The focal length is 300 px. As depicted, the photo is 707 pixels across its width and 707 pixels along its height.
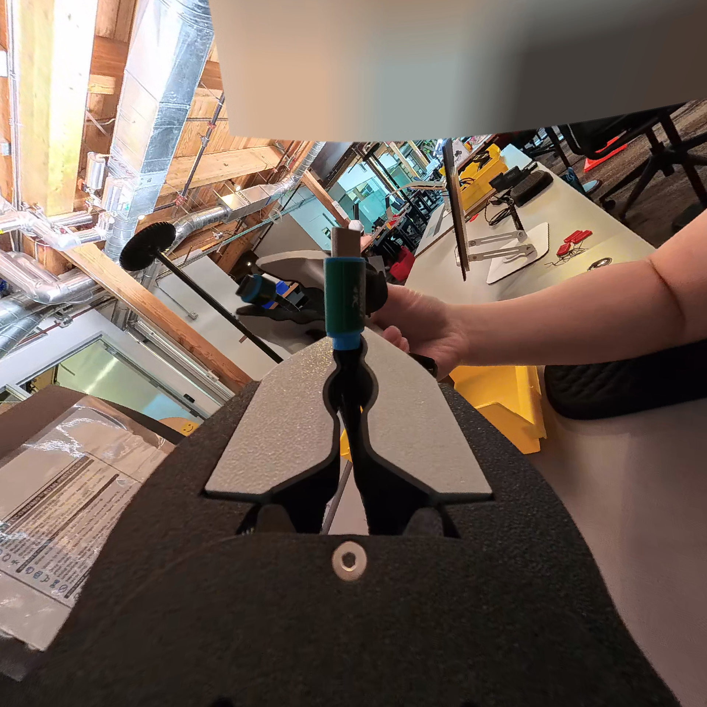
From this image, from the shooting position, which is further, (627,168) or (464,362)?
(627,168)

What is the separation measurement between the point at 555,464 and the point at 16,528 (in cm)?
60.5

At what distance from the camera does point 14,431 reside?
42.3cm

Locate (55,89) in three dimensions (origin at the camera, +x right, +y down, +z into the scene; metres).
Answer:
(-1.791, -1.587, 1.782)

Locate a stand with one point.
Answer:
(499, 253)

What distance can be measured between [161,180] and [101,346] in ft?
7.484

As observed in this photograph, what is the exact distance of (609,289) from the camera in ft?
0.921

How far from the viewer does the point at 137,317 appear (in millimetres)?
4307

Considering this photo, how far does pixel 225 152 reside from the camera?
4.749m

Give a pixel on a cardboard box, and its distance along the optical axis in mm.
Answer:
[69, 478], 378 mm

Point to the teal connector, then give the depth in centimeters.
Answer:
[344, 298], 10.4 centimeters

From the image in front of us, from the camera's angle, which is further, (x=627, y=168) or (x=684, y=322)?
(x=627, y=168)

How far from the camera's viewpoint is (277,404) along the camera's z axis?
0.086m

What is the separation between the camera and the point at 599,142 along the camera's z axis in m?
1.533

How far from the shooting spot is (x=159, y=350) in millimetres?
4481

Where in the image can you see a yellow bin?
(501, 401)

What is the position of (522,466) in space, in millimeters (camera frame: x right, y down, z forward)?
(40, 27, 70)

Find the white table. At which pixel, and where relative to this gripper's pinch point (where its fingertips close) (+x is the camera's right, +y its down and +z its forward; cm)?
[612,497], offset (23.5, 13.9, 12.4)

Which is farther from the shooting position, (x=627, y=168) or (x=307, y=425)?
(x=627, y=168)

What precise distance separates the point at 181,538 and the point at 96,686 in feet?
0.064

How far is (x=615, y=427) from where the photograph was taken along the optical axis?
1.014 ft
